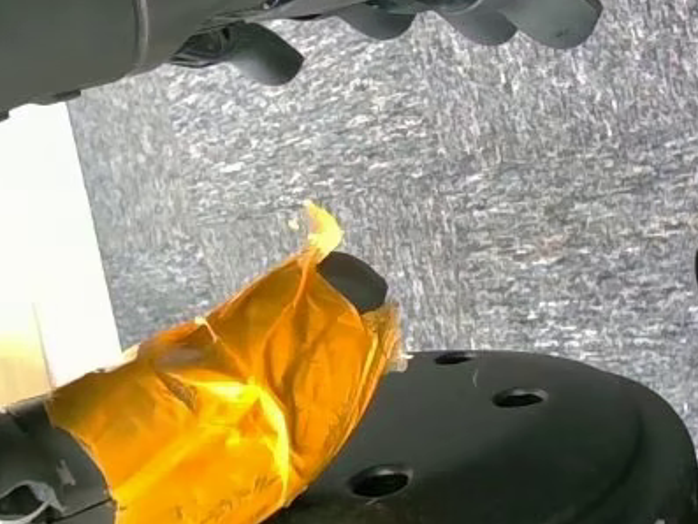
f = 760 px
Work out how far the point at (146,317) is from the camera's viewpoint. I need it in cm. 135 cm
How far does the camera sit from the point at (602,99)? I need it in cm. 68 cm
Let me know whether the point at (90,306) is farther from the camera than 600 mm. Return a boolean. true
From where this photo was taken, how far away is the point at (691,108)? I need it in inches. 25 in
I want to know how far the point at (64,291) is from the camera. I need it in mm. 1334 mm
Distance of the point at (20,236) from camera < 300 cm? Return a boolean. true
